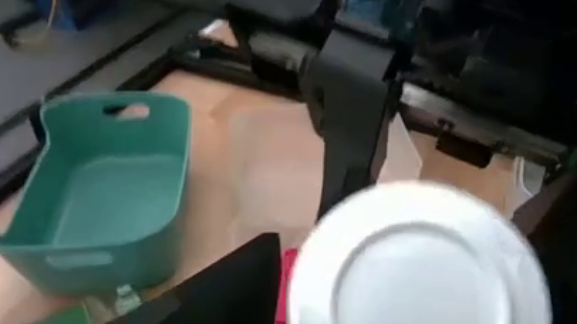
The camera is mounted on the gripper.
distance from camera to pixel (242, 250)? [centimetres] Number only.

9.6

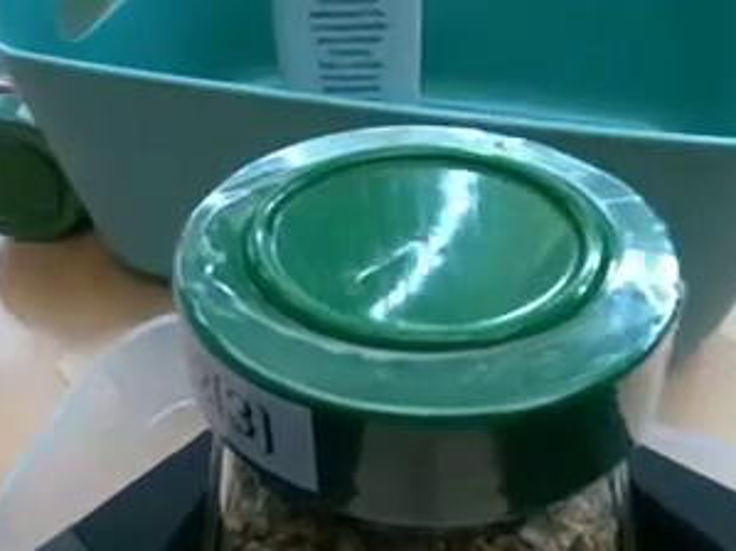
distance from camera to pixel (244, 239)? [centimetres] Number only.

7.8

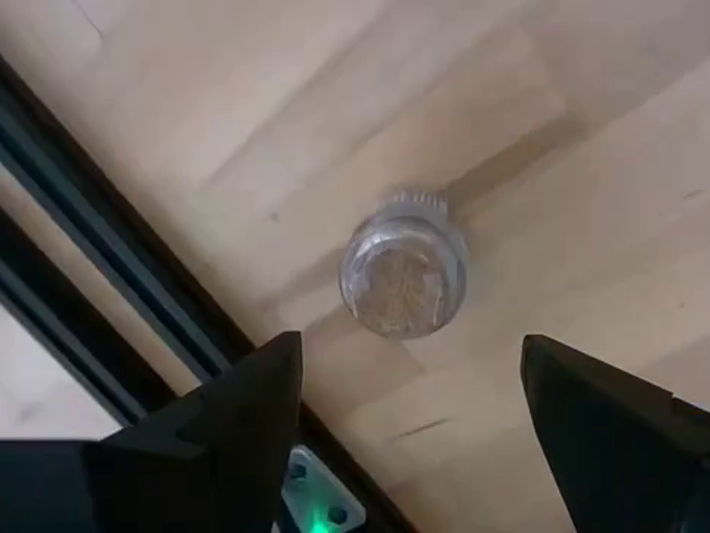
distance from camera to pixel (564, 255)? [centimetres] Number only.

18.8

